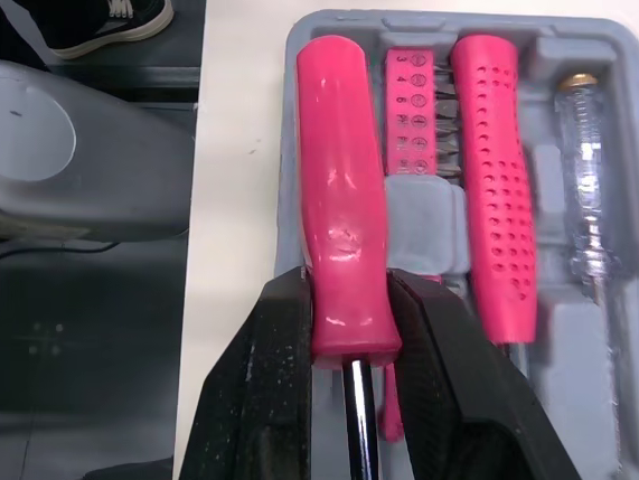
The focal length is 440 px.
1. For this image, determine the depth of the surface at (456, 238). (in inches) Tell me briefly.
Approximately 5.4 in.
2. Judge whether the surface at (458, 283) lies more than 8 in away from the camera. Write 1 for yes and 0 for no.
0
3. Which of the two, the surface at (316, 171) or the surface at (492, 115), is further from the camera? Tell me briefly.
I think the surface at (492, 115).
